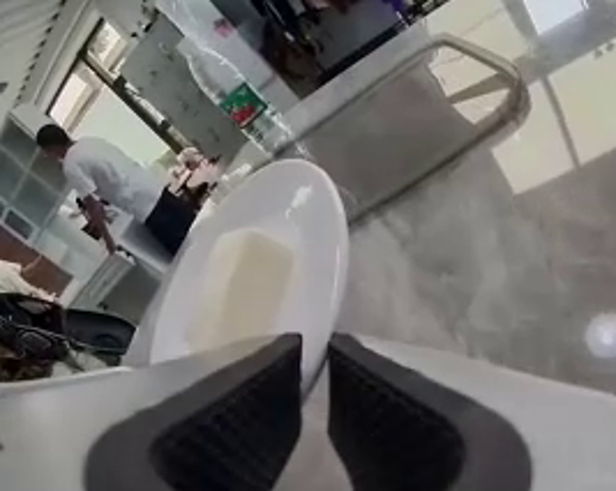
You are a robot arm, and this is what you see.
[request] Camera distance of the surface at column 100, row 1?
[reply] 273.3 centimeters
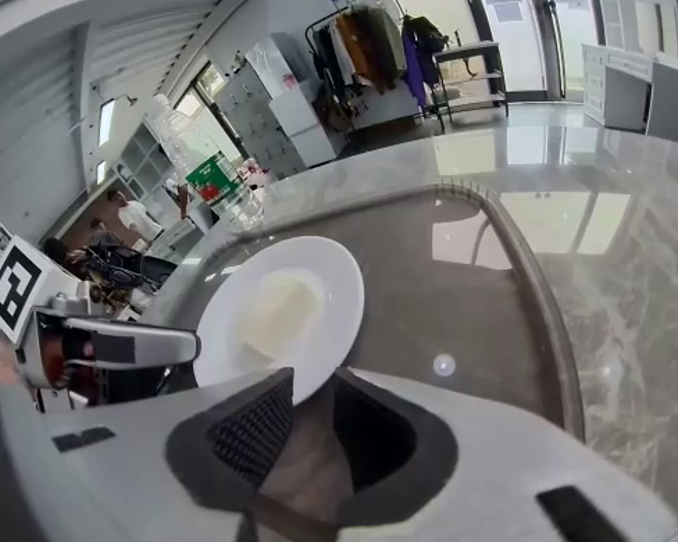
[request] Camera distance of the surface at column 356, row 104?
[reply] 199.5 centimeters
